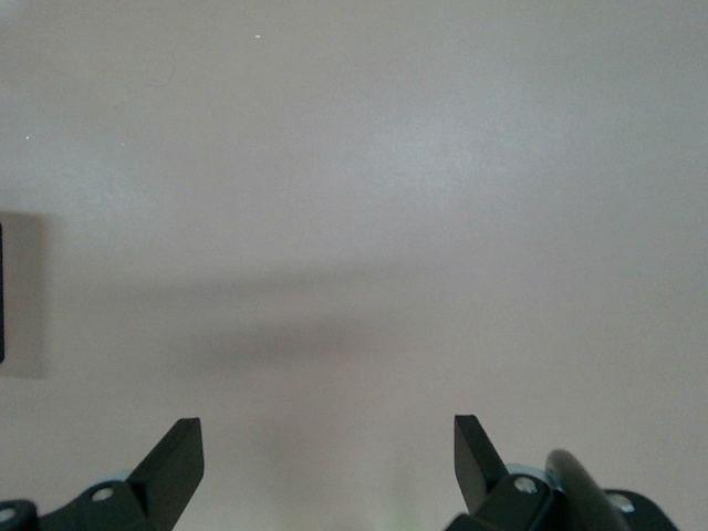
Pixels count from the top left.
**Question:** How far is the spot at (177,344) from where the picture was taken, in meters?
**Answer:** 0.640 meters

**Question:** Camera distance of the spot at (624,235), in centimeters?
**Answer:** 58.2 centimeters

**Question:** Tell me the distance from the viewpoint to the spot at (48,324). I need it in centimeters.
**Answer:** 64.5 centimeters

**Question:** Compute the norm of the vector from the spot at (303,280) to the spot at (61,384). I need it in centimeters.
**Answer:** 41.8 centimeters

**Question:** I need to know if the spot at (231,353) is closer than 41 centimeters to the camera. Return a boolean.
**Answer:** False

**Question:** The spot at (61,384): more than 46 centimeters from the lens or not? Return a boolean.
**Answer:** True

